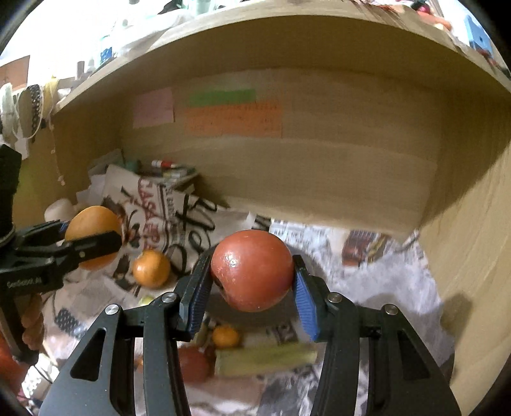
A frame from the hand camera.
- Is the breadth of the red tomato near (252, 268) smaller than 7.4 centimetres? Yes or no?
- yes
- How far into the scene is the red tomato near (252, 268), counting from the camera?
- 8.9 centimetres
